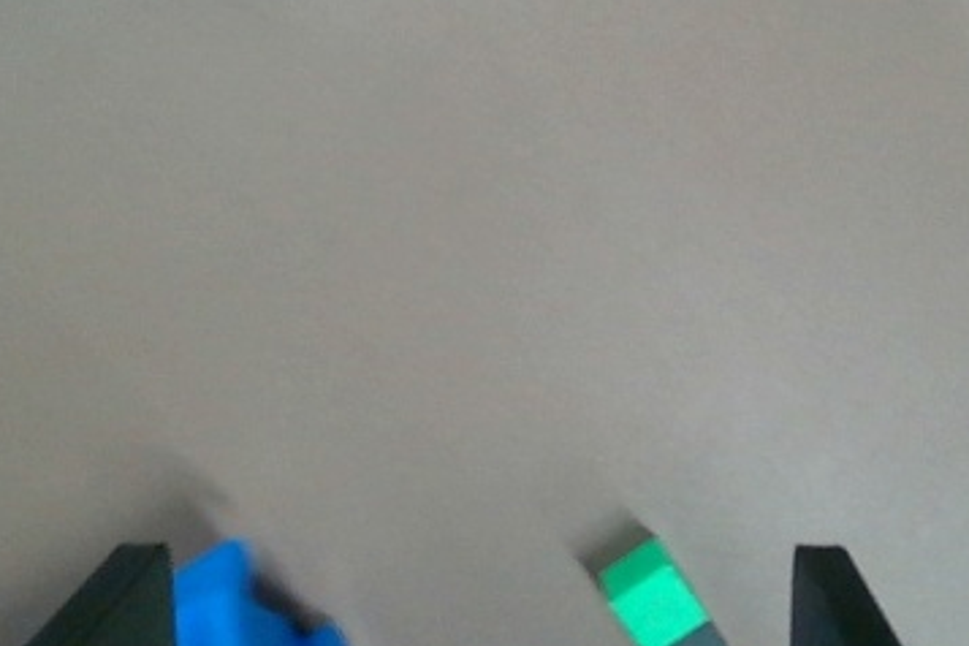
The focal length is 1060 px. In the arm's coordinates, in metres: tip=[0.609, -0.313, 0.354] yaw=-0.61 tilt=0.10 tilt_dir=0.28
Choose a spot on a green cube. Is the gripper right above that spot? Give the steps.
Green cube: at (641, 598)
Where the gripper would land: (485, 334)
Gap right in the picture ≈ 0.076 m
Gap up in the picture ≈ -0.136 m
Picture right, in the arm's axes = (cos(yaw), sin(yaw)) = (cos(-0.61), sin(-0.61)) = (0.820, -0.573)
Picture up, in the arm's axes = (-sin(yaw), cos(yaw)) = (0.573, 0.820)
Move = gap right × picture right + gap up × picture up = 0.076 × (0.820, -0.573) + (-0.136) × (0.573, 0.820) = (-0.016, -0.155) m
Target = tip + move = (0.609, -0.313) + (-0.016, -0.155) = (0.593, -0.468) m
Length of the move = √((-0.016)² + (-0.155)²) = 0.156 m
Lined up (within 0.02 m)? 0.156 ≥ 0.02, so no
